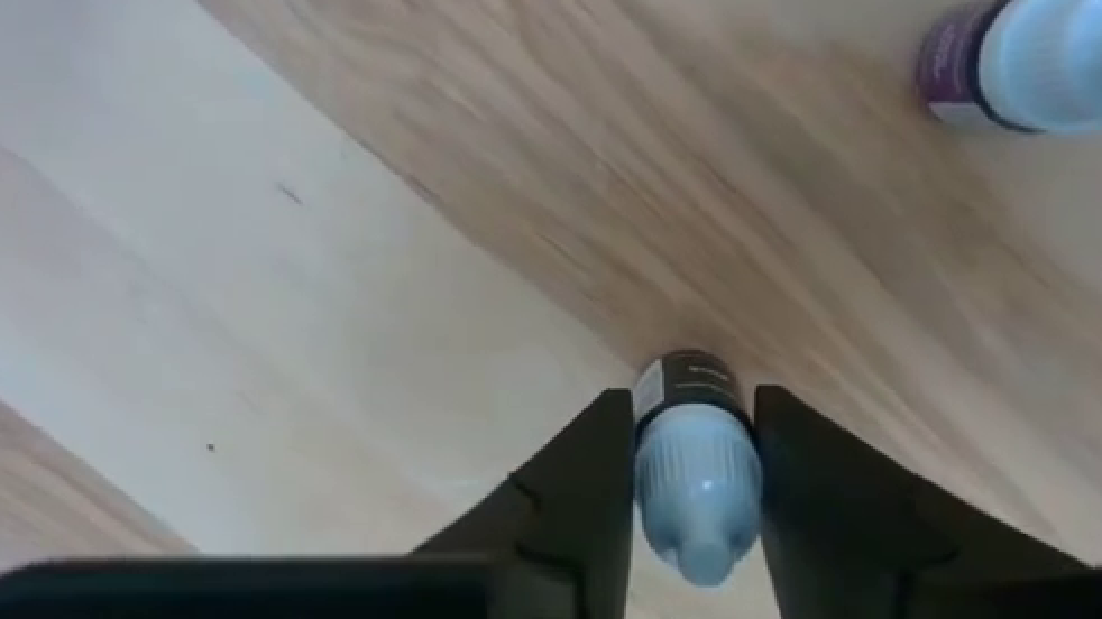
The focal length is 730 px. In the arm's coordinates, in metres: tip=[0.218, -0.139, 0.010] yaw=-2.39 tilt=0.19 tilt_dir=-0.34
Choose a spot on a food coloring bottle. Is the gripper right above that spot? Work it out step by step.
Food coloring bottle: pixel (694, 476)
Going straight down, the gripper lands at: (701, 425)
Error right in the picture ≈ 0.000 m
Error up in the picture ≈ 0.001 m
Picture right, in the arm's axes = (cos(yaw), sin(yaw)) = (cos(-2.39), sin(-2.39)) = (-0.731, -0.683)
Picture up, in the arm's axes = (-sin(yaw), cos(yaw)) = (0.683, -0.731)
Move = error right × picture right + error up × picture up = 0.000 × (-0.731, -0.683) + 0.001 × (0.683, -0.731) = (0.001, -0.001) m
Target = tip + move = (0.218, -0.139) + (0.001, -0.001) = (0.219, -0.140) m
Length of the move = √(0.001² + (-0.001)²) = 0.001 m
Lined up (within 0.02 m)? 0.001 < 0.02, so yes
